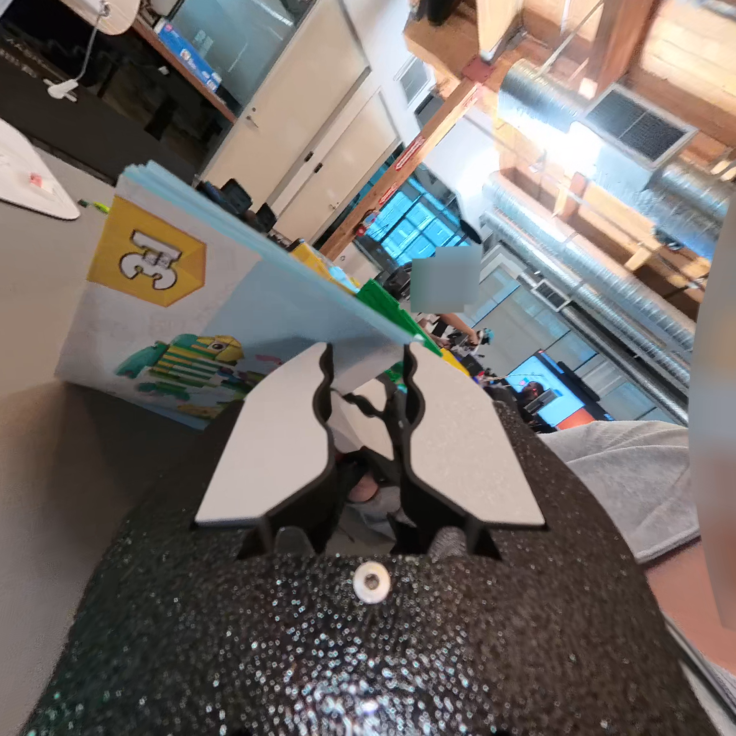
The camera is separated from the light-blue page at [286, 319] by 0.122 metres.
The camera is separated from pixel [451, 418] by 0.087 metres.
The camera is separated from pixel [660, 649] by 0.046 metres.
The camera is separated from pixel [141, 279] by 0.099 metres.
